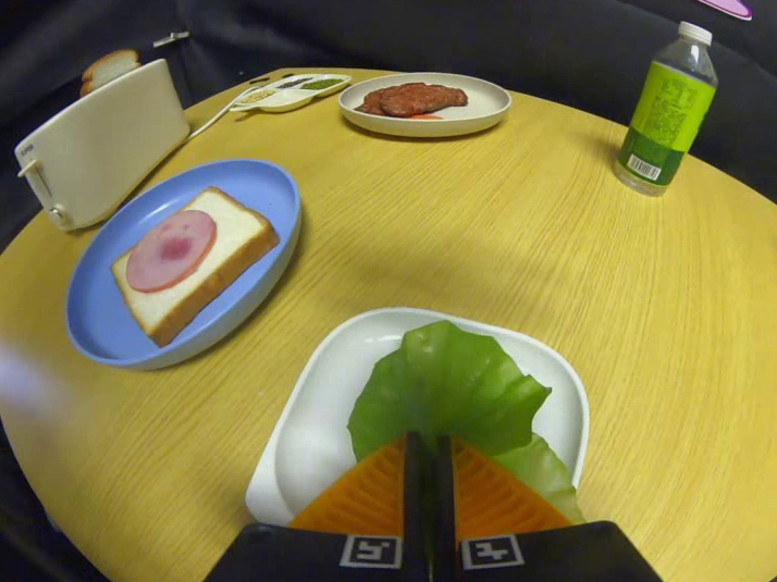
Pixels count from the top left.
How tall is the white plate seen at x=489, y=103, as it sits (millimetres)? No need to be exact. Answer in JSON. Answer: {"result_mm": 31}
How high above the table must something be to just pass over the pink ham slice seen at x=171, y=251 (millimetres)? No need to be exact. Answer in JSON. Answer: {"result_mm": 27}
